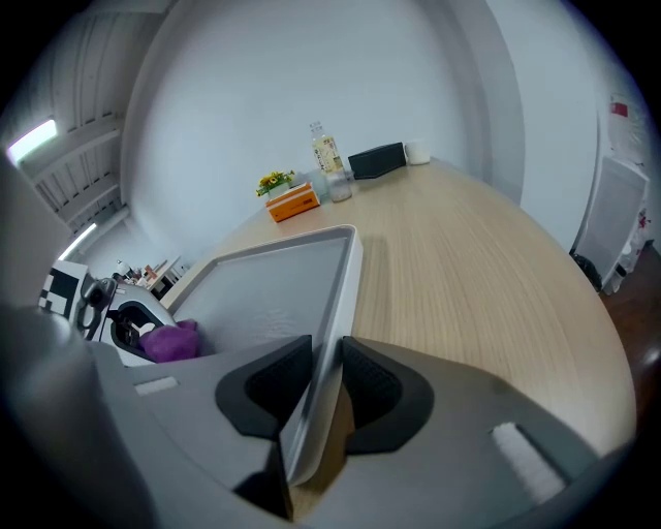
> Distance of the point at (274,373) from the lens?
Its depth is about 6.6 cm.
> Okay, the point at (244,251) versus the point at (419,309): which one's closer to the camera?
That would be the point at (419,309).
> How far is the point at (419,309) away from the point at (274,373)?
About 11.9 cm.
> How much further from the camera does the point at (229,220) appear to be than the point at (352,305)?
Around 107.1 cm, I think.
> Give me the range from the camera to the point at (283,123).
Around 64.9 cm.
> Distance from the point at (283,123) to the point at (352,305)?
Best guess: 97.0 cm.
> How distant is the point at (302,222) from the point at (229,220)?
The distance is about 117.6 cm.
